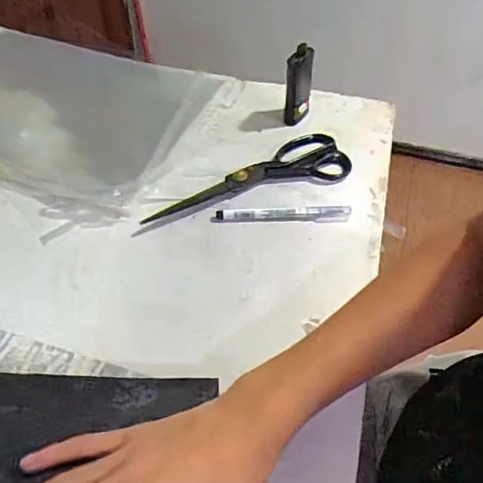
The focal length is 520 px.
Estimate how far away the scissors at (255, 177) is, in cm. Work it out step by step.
Edges: (142, 220), (349, 173)
Real span across the line of sight: about 23.4 cm
Span in the image = sqrt((349 - 142)^2 + (220 - 173)^2) = 212 px
Distance from the camera = focal length * real span / span in the image = 520 * 23.4 / 212 = 57.4 cm
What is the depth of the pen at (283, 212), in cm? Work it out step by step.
Edges: (215, 216), (351, 211)
Real span across the line of sight: about 14.2 cm
Span in the image = sqrt((351 - 215)^2 + (216 - 211)^2) = 136 px
Distance from the camera = focal length * real span / span in the image = 520 * 14.2 / 136 = 54.3 cm
